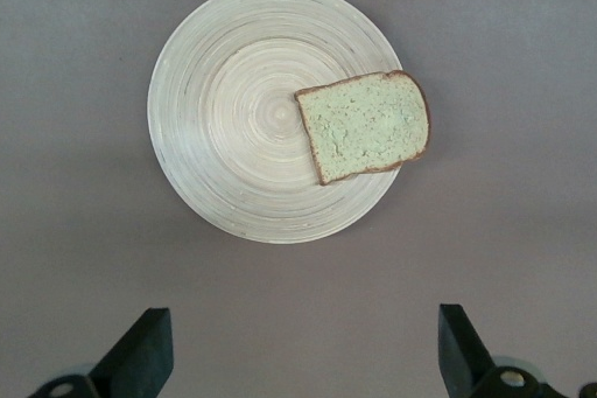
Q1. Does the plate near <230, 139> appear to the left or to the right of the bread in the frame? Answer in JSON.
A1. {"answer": "left"}

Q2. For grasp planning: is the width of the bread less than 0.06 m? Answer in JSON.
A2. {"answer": false}

